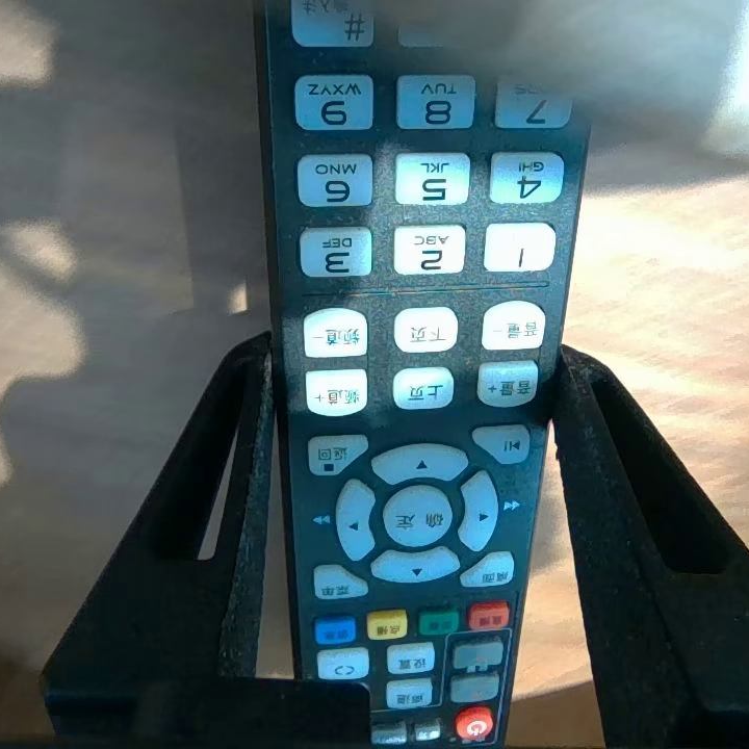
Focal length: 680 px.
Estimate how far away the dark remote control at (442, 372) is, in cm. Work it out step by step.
Real size ≈ 5.0 cm
Edge pixels: (276, 372), (553, 372)
Apparent size = 553 − 276 = 277 px
Distance = focal length × real size ÷ apparent size = 680 × 5.0 ÷ 277 = 12.3 cm
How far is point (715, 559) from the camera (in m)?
0.084
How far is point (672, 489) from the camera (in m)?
0.095
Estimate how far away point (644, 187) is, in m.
0.148
